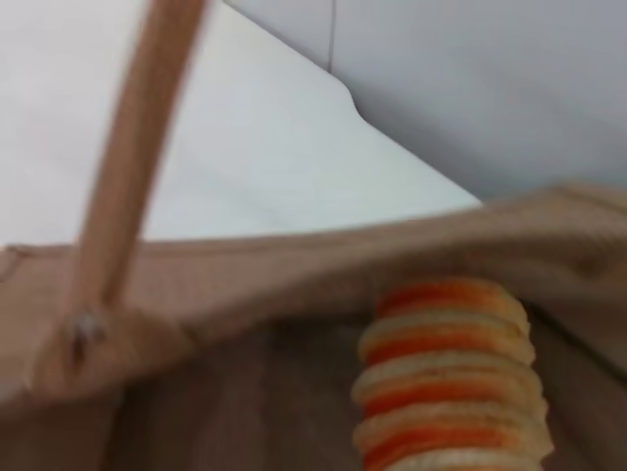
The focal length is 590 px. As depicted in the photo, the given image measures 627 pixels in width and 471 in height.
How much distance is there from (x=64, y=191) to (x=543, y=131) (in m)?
0.333

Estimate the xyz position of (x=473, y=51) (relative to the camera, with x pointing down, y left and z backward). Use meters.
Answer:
(-0.132, -0.109, -0.426)

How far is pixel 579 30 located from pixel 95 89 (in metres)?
0.372

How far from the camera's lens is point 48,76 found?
512mm

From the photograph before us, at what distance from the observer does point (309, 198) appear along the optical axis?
42.8 cm

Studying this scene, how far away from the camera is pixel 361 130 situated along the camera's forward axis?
0.491m

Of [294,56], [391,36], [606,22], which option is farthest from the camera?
[294,56]

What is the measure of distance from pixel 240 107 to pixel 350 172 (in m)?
0.119

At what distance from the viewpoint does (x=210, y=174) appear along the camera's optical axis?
44.1 cm

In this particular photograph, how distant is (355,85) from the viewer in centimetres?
54.1

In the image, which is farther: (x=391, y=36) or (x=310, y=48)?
(x=310, y=48)

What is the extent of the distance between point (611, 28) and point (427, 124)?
16.9 centimetres

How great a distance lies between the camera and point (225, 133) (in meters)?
0.476

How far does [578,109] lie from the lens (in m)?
0.382

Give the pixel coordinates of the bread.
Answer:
(451, 377)

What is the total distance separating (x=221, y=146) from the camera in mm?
464

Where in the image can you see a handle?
(121,185)

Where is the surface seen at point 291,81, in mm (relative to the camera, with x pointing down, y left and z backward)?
(-139, 26, -535)

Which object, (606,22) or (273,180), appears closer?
(606,22)
